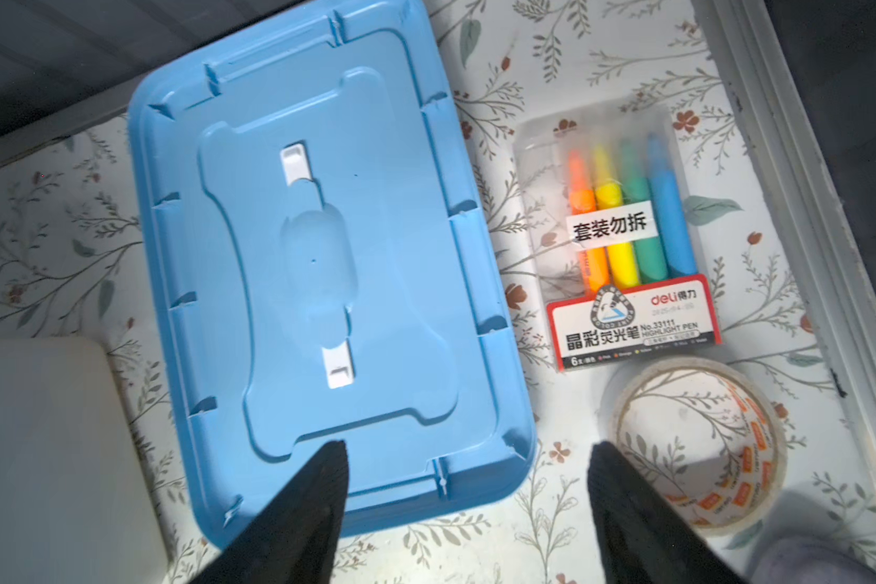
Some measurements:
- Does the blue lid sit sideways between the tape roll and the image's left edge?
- yes
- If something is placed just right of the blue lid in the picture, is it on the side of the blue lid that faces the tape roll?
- yes
